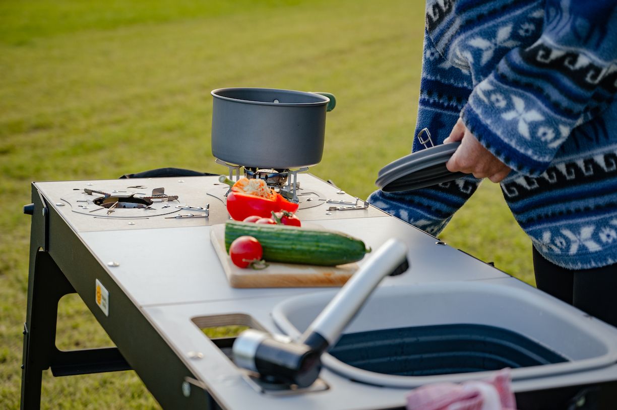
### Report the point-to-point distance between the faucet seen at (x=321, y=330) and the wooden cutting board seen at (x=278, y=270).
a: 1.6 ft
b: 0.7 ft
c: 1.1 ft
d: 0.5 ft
c

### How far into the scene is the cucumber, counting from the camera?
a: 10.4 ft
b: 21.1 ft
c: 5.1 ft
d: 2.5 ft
c

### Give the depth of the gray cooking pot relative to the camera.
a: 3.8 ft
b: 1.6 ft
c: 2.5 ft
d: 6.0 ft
d

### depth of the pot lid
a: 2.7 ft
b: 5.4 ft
b

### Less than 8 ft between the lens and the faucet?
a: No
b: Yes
b

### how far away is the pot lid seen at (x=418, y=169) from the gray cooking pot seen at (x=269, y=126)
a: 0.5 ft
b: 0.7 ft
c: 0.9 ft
c

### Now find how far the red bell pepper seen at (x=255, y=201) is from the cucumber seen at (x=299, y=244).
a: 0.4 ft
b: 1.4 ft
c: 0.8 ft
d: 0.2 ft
c

